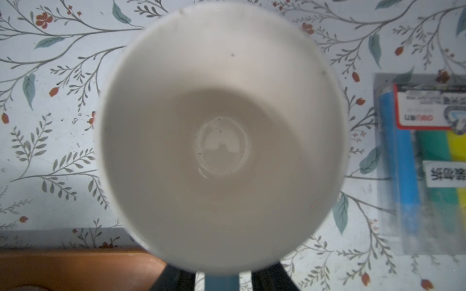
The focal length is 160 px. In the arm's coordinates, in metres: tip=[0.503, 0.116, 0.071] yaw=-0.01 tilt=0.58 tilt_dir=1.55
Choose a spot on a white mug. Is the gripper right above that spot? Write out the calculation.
White mug: at (222, 130)
Where the gripper would land: (222, 206)
Error right in the picture ≈ 0.000 m
Error up in the picture ≈ 0.064 m
Picture right, in the arm's axes = (cos(yaw), sin(yaw)) = (cos(-0.01), sin(-0.01)) = (1.000, -0.010)
Picture up, in the arm's axes = (-sin(yaw), cos(yaw)) = (0.010, 1.000)
Move = error right * picture right + error up * picture up = 0.000 * (1.000, -0.010) + 0.064 * (0.010, 1.000) = (0.001, 0.064) m
Goal = tip + move = (0.503, 0.116) + (0.001, 0.064) = (0.504, 0.180) m
Length of the move = sqrt(0.001^2 + 0.064^2) = 0.064 m
Lined up (within 0.02 m)? 0.064 >= 0.02, so no
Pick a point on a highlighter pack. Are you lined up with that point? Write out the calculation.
Highlighter pack: at (416, 121)
Where the gripper would land: (222, 206)
Error right in the picture ≈ 0.168 m
Error up in the picture ≈ 0.072 m
Picture right, in the arm's axes = (cos(yaw), sin(yaw)) = (cos(-0.01), sin(-0.01)) = (1.000, -0.010)
Picture up, in the arm's axes = (-sin(yaw), cos(yaw)) = (0.010, 1.000)
Move = error right * picture right + error up * picture up = 0.168 * (1.000, -0.010) + 0.072 * (0.010, 1.000) = (0.169, 0.070) m
Goal = tip + move = (0.503, 0.116) + (0.169, 0.070) = (0.672, 0.186) m
Length of the move = sqrt(0.169^2 + 0.070^2) = 0.183 m
Lined up (within 0.02 m)? 0.183 >= 0.02, so no
